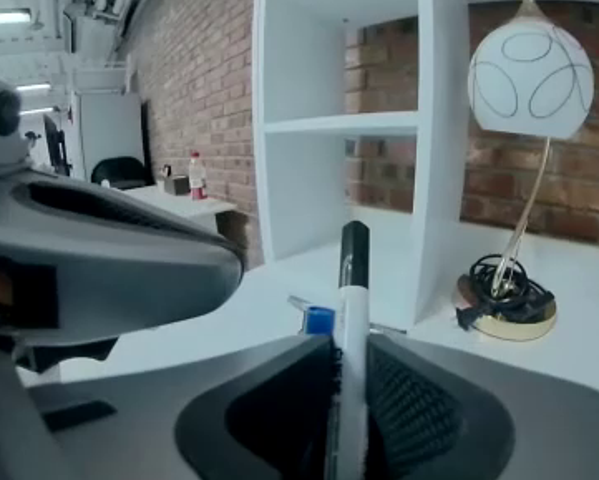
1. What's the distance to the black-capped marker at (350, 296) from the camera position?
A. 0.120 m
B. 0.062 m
A
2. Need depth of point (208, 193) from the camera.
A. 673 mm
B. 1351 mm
B
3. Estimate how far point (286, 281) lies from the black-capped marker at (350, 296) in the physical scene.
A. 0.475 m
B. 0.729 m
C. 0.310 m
C
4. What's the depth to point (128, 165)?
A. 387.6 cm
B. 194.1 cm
B
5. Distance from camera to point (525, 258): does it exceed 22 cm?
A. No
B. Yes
B
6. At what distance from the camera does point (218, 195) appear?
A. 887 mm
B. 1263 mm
B
